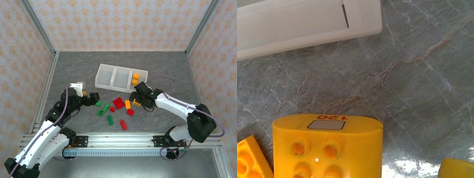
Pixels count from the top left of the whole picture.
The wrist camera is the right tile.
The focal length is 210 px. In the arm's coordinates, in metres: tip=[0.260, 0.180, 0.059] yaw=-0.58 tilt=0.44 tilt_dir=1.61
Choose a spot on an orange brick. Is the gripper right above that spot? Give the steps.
Orange brick: pixel (327, 154)
Going straight down, the gripper lands at: (338, 161)
Error right in the image ≈ -0.005 m
Error up in the image ≈ 0.004 m
Image right, in the arm's axes = (cos(yaw), sin(yaw)) = (cos(-0.58), sin(-0.58)) = (0.836, -0.548)
Image up, in the arm's axes = (-sin(yaw), cos(yaw)) = (0.548, 0.836)
Move = error right × image right + error up × image up = -0.005 × (0.836, -0.548) + 0.004 × (0.548, 0.836) = (-0.002, 0.006) m
New position = tip + move = (0.260, 0.180) + (-0.002, 0.006) = (0.258, 0.186) m
Distance to move = √((-0.002)² + 0.006²) = 0.006 m
Lined up (within 0.02 m)? 0.006 < 0.02, so yes
